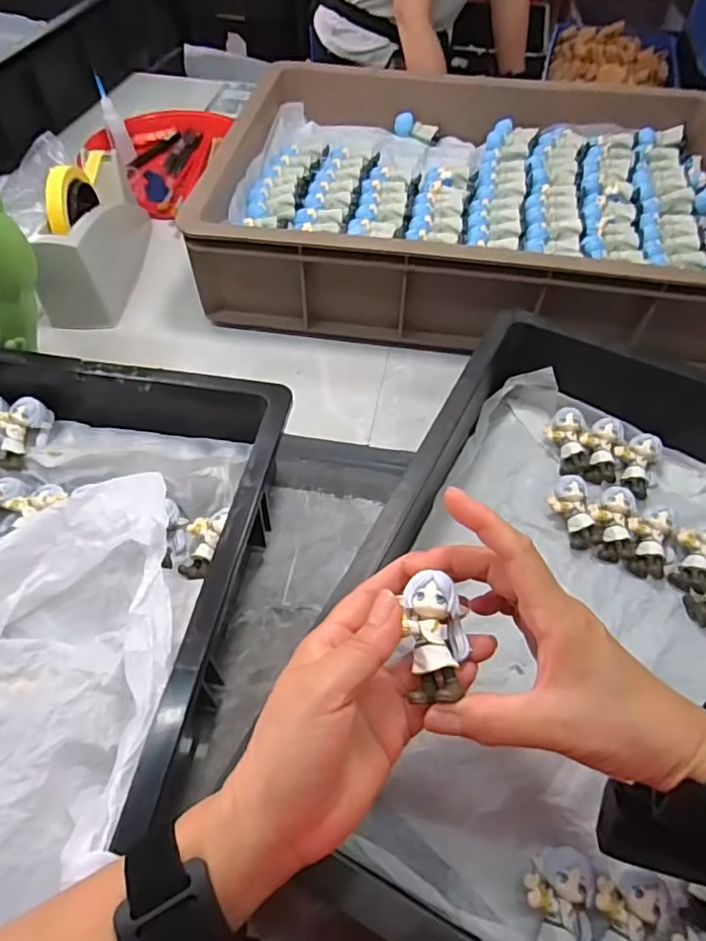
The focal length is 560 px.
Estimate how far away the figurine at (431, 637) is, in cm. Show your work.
Edge pixels: (431, 569), (441, 703)
Actual size ≈ 6.5 cm
Size in pixels = √((441 - 431)² + (703 - 569)²) = 134 px
Depth = focal length · actual size / size in pixels = 560 · 6.5 / 134 = 27.2 cm
